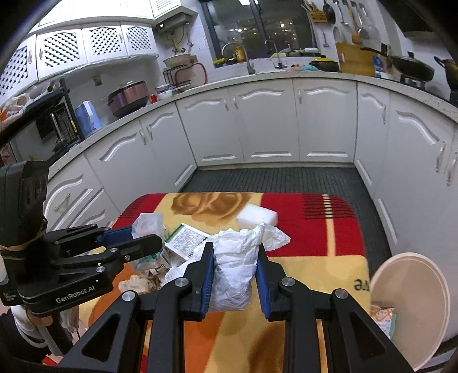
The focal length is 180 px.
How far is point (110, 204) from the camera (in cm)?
76.9
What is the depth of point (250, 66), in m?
1.216
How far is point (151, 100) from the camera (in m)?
1.337
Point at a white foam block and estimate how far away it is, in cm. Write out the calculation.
Position in the image: (252, 215)
Edge pixels: (236, 216), (277, 216)
Apparent size = 277 − 236 = 41 px
Real size ≈ 6.7 cm
Depth = focal length × real size / apparent size = 180 × 6.7 / 41 = 29.4 cm
